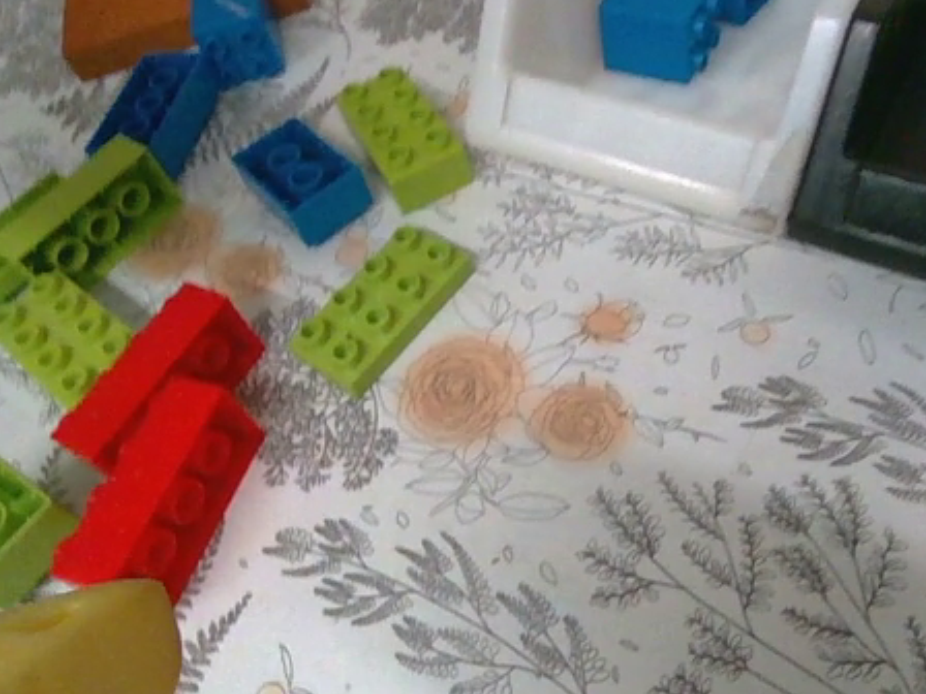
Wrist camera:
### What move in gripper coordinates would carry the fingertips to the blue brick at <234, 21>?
14.0 centimeters left / 3.7 centimeters up / 31.1 centimeters forward

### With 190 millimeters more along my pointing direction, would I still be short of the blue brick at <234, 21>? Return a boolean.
True

